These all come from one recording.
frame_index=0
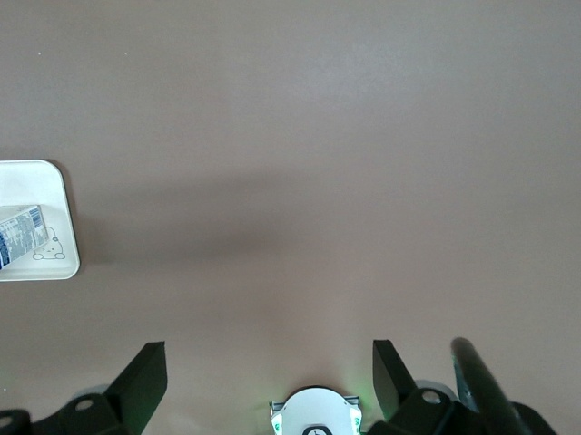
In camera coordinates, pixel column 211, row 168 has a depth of 23 inches.
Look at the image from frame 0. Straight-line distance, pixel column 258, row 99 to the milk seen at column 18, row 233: 17 inches.
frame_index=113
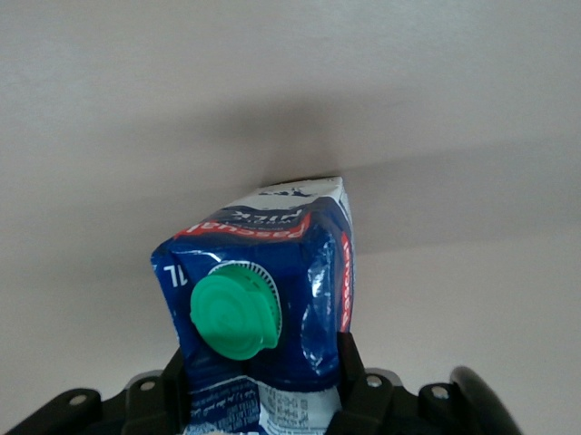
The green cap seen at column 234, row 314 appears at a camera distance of 4 inches.
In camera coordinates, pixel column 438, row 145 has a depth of 11 inches.
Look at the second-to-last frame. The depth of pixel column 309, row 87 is 22 inches.
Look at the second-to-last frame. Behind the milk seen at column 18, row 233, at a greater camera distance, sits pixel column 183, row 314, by 5 inches.
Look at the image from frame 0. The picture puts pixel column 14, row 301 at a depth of 26 inches.
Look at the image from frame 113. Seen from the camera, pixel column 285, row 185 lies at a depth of 11 inches.
